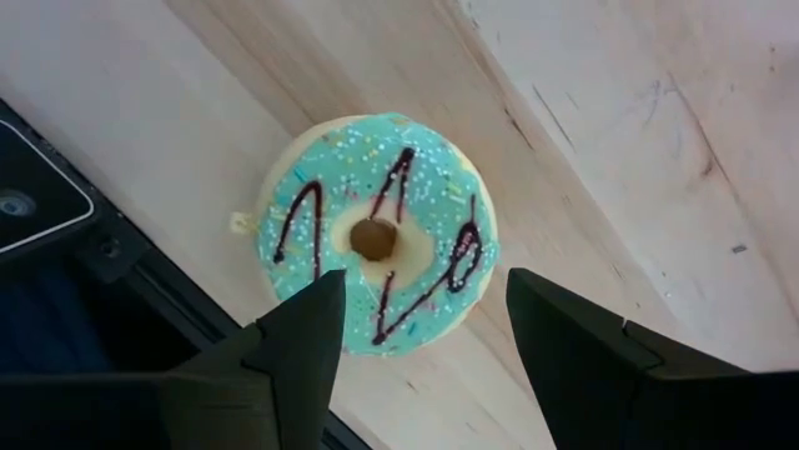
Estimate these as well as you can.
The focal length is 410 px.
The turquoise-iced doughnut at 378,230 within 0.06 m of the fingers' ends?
yes
